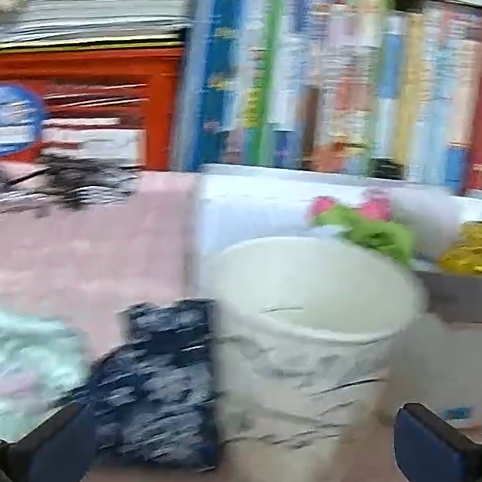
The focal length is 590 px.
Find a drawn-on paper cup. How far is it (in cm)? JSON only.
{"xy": [285, 371], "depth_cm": 18.6}
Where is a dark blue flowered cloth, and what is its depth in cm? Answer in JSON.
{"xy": [150, 396], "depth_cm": 23.2}
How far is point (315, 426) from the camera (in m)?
0.196
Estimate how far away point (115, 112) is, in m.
0.568
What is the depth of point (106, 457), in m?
0.224
